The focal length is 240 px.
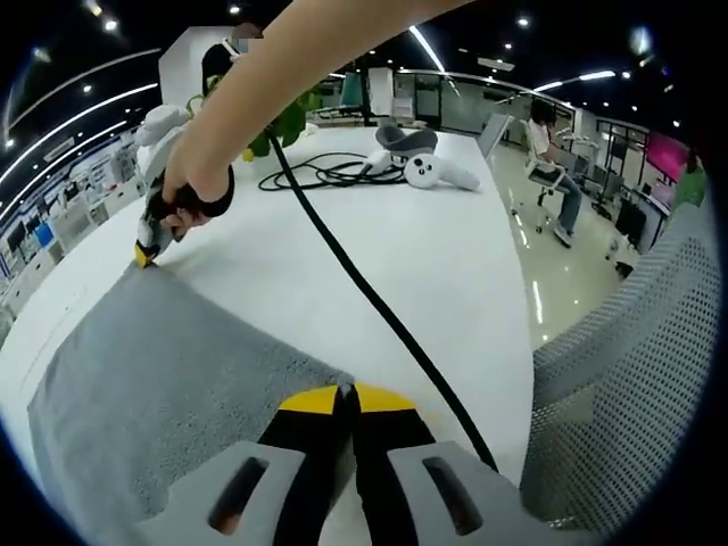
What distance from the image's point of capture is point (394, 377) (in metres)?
0.142

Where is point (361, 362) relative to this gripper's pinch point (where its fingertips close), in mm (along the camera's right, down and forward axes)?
(5, 5, 26)

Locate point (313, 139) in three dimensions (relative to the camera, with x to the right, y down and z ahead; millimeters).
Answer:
(-192, -609, 929)

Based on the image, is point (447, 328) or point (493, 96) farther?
point (493, 96)

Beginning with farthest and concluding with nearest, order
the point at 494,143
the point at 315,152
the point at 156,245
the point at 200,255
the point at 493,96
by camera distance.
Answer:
1. the point at 493,96
2. the point at 494,143
3. the point at 315,152
4. the point at 200,255
5. the point at 156,245

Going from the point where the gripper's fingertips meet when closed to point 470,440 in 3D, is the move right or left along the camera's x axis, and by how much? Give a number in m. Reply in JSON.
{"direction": "right", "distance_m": 0.068}

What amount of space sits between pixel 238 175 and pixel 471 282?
61.5cm

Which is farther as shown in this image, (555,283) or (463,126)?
(463,126)

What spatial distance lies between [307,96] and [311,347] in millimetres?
573

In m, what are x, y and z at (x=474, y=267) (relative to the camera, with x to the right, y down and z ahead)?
(0.119, -0.010, 0.222)

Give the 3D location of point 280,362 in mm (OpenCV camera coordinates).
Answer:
(-51, 57, 149)

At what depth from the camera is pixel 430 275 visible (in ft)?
0.703

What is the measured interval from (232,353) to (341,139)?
0.968 metres

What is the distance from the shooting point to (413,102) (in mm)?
4848

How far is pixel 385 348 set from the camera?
0.158 m

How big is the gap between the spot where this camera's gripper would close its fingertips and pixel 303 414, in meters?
0.049

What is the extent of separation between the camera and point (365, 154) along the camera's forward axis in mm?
620

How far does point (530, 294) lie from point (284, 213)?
1.714 m

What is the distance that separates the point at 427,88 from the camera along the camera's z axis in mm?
4467

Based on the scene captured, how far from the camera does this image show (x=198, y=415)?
113 mm

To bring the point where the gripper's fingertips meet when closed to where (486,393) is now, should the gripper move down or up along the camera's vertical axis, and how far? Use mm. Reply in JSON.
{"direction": "down", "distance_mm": 24}

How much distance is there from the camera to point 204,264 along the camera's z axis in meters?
0.242

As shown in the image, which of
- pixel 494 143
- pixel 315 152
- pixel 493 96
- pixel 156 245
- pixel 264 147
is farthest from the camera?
pixel 493 96

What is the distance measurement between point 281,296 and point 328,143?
79.4 centimetres

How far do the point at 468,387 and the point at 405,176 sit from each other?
369 mm

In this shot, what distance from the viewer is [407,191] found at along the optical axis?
0.377m

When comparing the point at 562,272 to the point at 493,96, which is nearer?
the point at 562,272
